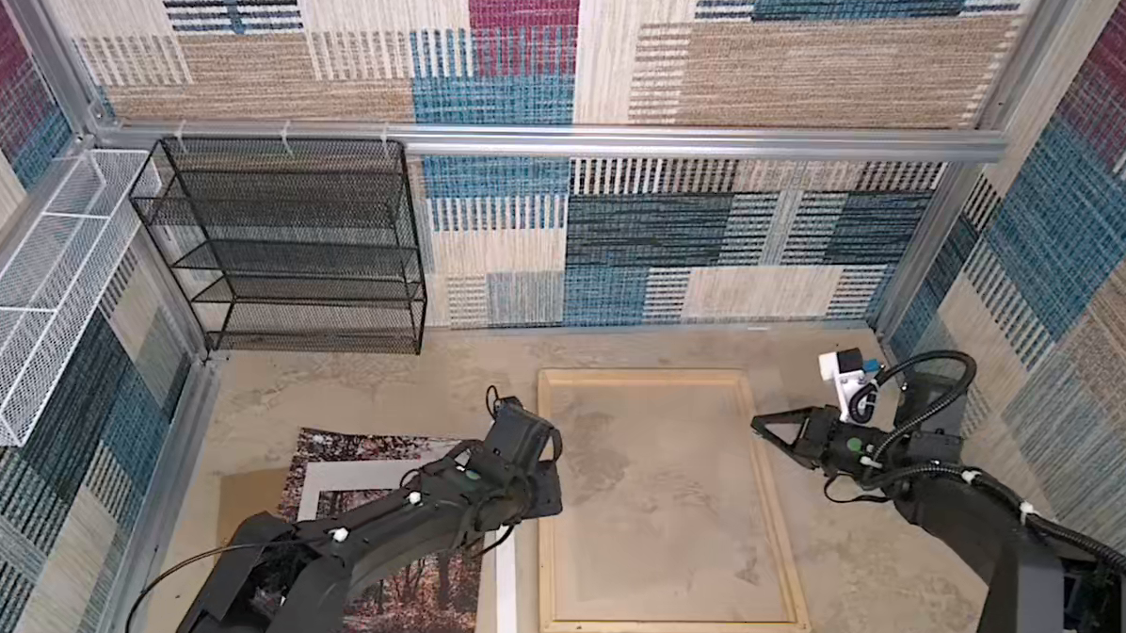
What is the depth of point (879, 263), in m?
1.180
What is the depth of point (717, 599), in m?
0.932
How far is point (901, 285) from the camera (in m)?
1.192
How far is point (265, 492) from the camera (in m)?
1.036
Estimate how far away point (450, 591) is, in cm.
93.3
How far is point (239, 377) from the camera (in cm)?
118.8
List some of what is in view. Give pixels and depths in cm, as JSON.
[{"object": "black wire mesh shelf", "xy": [281, 245], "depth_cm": 112.7}]
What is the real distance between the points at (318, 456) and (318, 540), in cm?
56.8
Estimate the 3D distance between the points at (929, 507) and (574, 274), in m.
0.678
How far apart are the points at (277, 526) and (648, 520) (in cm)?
61.4
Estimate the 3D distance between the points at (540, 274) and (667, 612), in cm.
57.3
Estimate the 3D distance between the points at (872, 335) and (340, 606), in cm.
108.7
